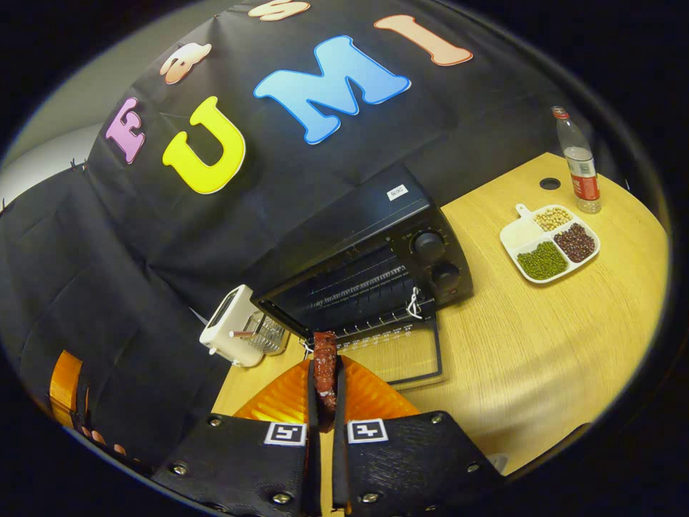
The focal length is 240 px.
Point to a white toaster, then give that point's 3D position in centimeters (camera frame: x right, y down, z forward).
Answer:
[230, 326], at (-26.5, 18.2, 47.5)

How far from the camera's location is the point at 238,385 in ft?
1.522

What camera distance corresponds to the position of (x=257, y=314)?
0.518m

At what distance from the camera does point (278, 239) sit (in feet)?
2.245

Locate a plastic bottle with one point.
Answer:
[577, 161]

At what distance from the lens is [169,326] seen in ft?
2.806

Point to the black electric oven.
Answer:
[374,270]

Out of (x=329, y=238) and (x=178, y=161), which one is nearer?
(x=329, y=238)

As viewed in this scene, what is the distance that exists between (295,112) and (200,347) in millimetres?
1210

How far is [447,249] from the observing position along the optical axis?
0.264 m

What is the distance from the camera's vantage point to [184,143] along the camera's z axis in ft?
1.685

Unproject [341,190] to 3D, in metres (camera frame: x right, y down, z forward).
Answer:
(-0.004, -0.199, 0.576)

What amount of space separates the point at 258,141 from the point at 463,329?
0.657m

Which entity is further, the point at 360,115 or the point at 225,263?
the point at 225,263

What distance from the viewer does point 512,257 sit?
284 millimetres

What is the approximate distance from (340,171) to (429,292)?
0.404 m

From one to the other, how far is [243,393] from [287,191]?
60.9cm

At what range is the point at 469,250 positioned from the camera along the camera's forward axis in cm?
38.0

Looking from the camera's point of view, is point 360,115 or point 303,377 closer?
point 303,377

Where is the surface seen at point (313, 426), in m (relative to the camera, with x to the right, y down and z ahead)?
(-0.010, 0.072, 0.065)

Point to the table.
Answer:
(550, 337)

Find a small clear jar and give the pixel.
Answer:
(270, 334)
